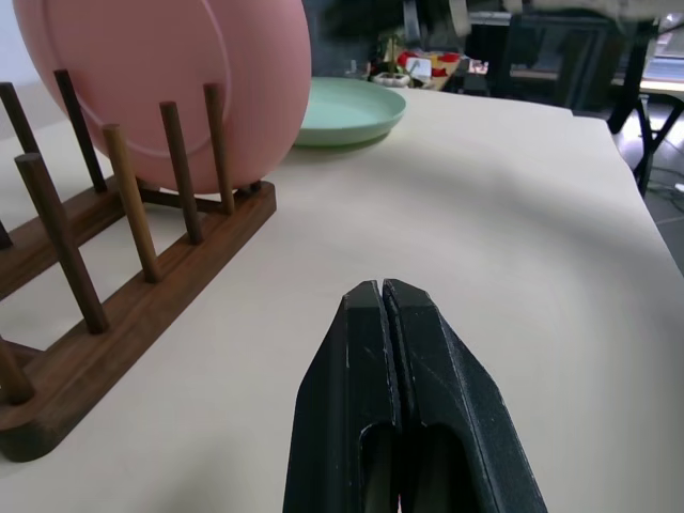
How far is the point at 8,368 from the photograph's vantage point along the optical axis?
0.14 metres

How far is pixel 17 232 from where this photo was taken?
0.24m

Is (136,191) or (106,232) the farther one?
(106,232)

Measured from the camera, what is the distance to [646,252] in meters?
0.28

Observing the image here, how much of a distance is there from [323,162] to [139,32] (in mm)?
189

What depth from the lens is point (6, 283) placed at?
0.22m

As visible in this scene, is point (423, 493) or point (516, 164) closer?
point (423, 493)

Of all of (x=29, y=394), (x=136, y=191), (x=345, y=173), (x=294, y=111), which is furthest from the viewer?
(x=345, y=173)

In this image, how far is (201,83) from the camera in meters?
0.23

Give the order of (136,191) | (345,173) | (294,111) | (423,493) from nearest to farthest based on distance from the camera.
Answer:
(423,493), (136,191), (294,111), (345,173)

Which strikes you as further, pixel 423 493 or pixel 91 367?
pixel 91 367

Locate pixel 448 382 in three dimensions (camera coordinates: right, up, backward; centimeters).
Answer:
(1.6, -1.9, -6.4)

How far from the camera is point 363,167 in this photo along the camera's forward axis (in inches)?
14.88

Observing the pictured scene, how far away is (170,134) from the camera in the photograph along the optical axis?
7.98 inches

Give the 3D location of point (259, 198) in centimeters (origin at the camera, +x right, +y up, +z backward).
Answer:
(-5.7, 4.1, -28.8)

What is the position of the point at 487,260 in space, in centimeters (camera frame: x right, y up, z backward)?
(9.1, -0.1, -26.2)

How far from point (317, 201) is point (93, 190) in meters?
0.16

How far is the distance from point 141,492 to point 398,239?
0.645 ft

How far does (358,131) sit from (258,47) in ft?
0.66

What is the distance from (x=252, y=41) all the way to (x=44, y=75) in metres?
0.15

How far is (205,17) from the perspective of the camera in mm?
208

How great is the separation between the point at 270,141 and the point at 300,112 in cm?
2.5

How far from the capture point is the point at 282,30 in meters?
0.21
